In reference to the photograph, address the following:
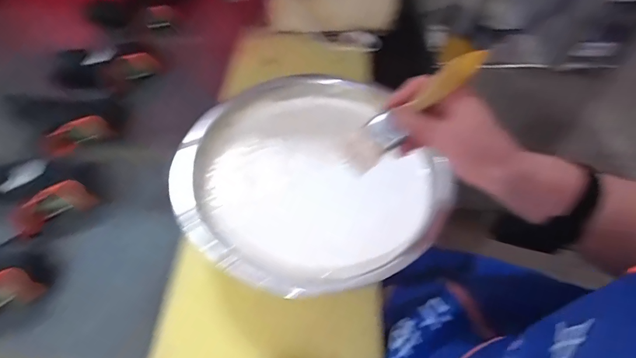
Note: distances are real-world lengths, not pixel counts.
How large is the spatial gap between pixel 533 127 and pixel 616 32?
1.890 feet

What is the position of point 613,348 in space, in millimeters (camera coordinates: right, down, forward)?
(160, 92, 198)

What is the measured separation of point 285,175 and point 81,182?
349 millimetres

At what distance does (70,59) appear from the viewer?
73.5 centimetres

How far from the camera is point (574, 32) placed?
92.3 cm

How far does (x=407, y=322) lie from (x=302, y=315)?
0.402ft

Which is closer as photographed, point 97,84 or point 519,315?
point 519,315

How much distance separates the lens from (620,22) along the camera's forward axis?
96.6 cm

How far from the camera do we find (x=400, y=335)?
40.8cm

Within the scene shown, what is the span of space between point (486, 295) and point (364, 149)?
25.9 cm

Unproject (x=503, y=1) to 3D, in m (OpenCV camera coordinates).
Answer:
(0.490, -0.469, 0.963)

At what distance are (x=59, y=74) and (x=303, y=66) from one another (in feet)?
1.601

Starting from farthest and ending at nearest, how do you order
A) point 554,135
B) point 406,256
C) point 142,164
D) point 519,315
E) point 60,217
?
1. point 554,135
2. point 142,164
3. point 60,217
4. point 519,315
5. point 406,256

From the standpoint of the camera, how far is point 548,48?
0.902 metres

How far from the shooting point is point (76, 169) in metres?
0.600

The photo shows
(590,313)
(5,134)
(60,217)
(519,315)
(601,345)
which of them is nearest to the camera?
(601,345)

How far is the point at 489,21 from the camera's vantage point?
2.712 feet

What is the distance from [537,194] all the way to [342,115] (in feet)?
0.991

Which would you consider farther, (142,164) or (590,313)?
(142,164)

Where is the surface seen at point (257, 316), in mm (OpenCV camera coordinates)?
(-70, 157, 418)

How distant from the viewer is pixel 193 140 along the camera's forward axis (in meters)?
0.494

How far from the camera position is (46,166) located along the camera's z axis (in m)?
0.589

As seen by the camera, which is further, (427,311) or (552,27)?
(552,27)
